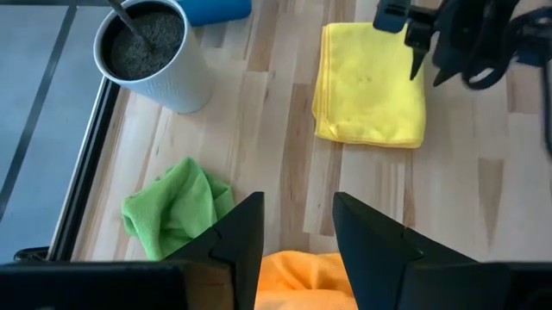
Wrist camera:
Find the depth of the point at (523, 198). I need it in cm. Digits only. 35.8
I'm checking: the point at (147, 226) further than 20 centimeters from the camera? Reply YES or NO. YES.
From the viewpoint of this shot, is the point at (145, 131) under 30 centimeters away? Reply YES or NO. NO.
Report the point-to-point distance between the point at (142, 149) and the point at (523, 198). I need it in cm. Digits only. 56.2
